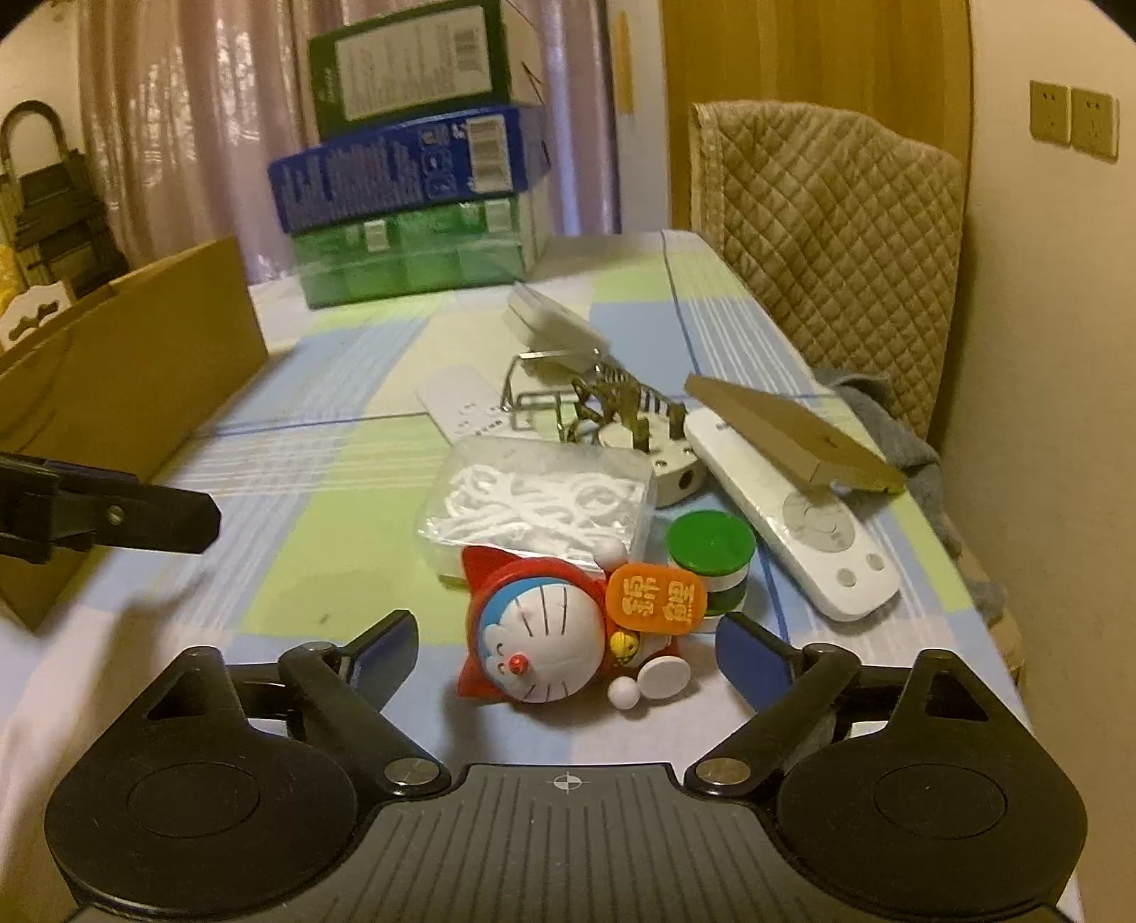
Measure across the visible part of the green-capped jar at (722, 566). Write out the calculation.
Real span ~ 3.7 cm
Edge pixels: (694, 511), (741, 604)
Apparent span = sqrt((741 - 694)**2 + (604 - 511)**2) = 104 px
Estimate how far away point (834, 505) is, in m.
0.199
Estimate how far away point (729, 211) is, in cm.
58.1
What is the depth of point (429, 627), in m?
0.197
